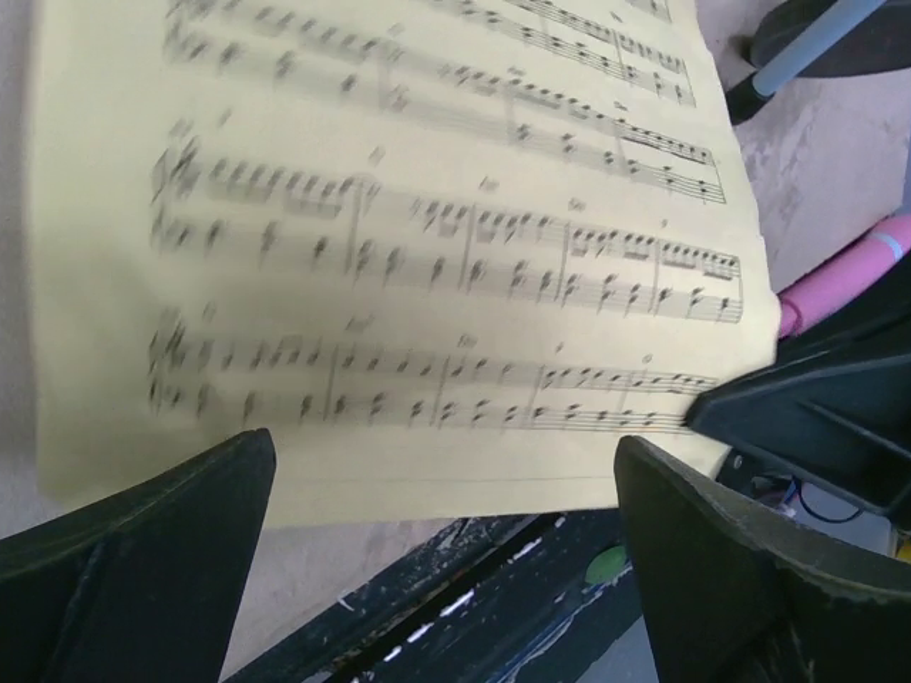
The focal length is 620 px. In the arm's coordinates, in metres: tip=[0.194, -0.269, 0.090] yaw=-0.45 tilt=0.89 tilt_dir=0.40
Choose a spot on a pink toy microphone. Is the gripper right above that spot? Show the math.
Pink toy microphone: pixel (857, 268)
Where the gripper would land: (410, 429)
Gap right in the picture ≈ 0.443 m
Gap up in the picture ≈ 0.015 m
Picture right, in the arm's axes = (cos(yaw), sin(yaw)) = (cos(-0.45), sin(-0.45)) = (0.900, -0.435)
Picture up, in the arm's axes = (-sin(yaw), cos(yaw)) = (0.435, 0.900)
Move = gap right × picture right + gap up × picture up = 0.443 × (0.900, -0.435) + 0.015 × (0.435, 0.900) = (0.405, -0.179) m
New position = tip + move = (0.194, -0.269) + (0.405, -0.179) = (0.599, -0.448) m
Distance to move = √(0.405² + (-0.179)²) = 0.443 m
Lined up (within 0.02 m)? 0.443 ≥ 0.02, so no
